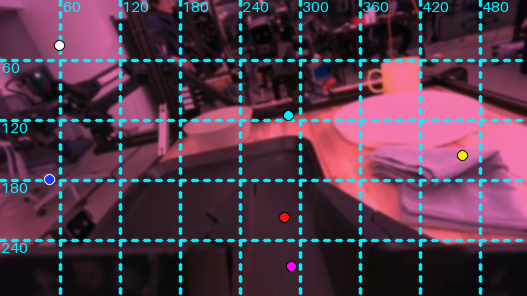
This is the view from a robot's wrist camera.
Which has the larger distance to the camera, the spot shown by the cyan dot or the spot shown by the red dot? spot shown by the cyan dot
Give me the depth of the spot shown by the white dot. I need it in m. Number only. 3.62
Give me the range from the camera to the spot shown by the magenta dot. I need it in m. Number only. 0.29
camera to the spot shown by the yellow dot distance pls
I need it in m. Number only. 0.34
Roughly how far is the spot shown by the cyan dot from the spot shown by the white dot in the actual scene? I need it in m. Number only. 4.23
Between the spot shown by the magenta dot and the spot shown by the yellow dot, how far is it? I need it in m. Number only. 0.26
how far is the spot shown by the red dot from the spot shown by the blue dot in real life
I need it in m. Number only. 3.36
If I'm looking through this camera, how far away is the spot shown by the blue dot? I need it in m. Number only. 2.81
